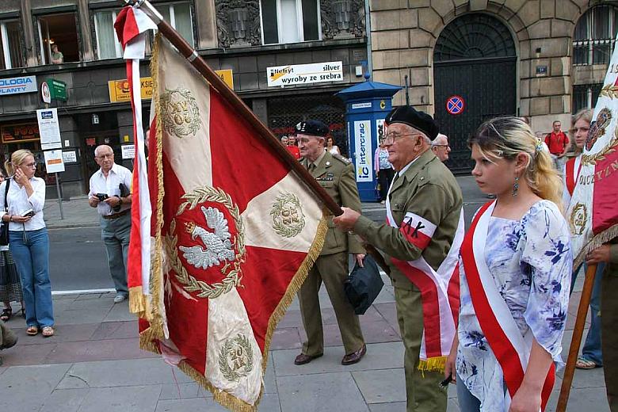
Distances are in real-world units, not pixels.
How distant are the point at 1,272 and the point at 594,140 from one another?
5.82 metres

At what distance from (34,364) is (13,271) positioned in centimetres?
162

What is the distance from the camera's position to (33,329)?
5.16m

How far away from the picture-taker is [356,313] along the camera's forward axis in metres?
4.11

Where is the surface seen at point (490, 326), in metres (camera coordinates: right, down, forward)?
(0.74, 0.49, 2.00)

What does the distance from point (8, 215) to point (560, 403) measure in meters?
5.10

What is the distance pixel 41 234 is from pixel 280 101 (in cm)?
1314

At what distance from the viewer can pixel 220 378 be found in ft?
7.77

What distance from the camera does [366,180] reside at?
1304 cm

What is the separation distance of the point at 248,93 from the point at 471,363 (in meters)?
15.9

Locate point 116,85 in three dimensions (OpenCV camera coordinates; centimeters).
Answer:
(-681, -425, 1752)

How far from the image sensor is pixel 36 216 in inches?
202

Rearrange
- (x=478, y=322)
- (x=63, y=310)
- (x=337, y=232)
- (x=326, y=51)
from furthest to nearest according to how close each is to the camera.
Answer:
(x=326, y=51)
(x=63, y=310)
(x=337, y=232)
(x=478, y=322)

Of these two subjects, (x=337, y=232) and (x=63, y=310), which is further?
(x=63, y=310)

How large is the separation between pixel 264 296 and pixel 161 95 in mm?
1145

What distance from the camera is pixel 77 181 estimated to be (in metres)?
18.0

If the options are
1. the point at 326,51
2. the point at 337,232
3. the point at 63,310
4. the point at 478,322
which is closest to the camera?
the point at 478,322

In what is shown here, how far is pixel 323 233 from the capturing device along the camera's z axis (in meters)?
2.83

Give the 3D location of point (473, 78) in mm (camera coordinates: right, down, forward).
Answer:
(5739, -4439, 17250)

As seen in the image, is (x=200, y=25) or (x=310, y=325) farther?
(x=200, y=25)

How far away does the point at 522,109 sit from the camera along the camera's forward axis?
17188 millimetres

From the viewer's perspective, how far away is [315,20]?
17.3m

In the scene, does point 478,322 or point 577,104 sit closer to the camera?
point 478,322
